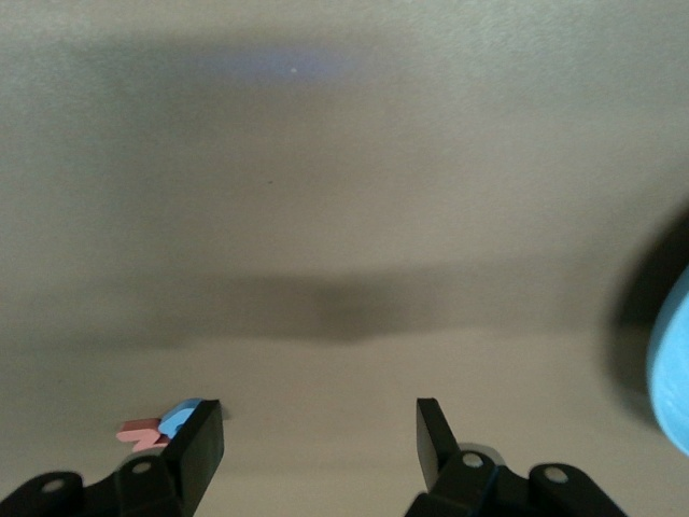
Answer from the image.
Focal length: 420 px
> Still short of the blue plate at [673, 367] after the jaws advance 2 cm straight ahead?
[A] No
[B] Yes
[B]
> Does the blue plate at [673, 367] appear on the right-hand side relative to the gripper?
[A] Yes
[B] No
[A]
